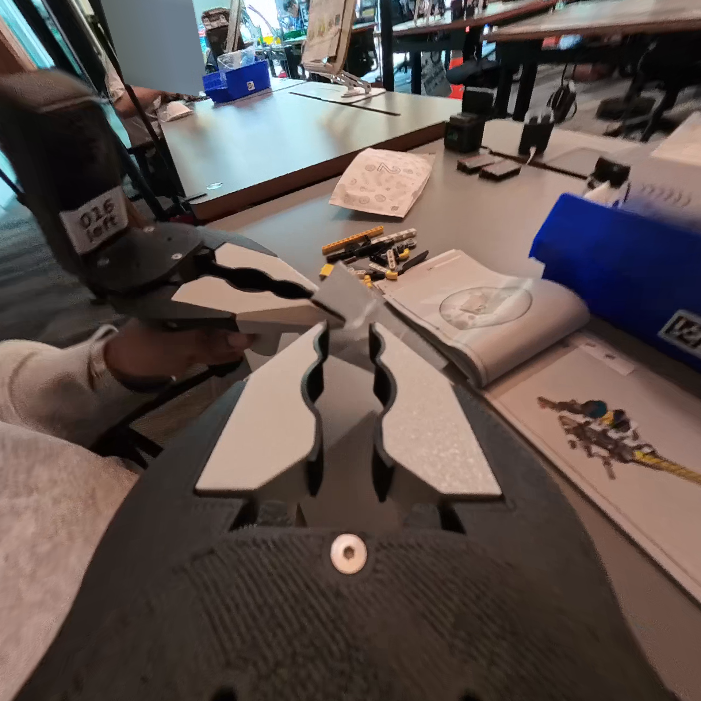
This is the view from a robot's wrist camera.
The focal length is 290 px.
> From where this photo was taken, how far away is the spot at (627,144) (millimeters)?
About 531 millimeters.
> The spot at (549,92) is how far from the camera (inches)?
About 122 inches.
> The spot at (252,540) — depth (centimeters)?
About 5 centimeters.
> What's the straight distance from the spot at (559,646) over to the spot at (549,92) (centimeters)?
About 461 centimeters.
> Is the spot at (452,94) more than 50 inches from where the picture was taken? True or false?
True.
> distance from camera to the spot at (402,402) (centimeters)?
About 9 centimeters.
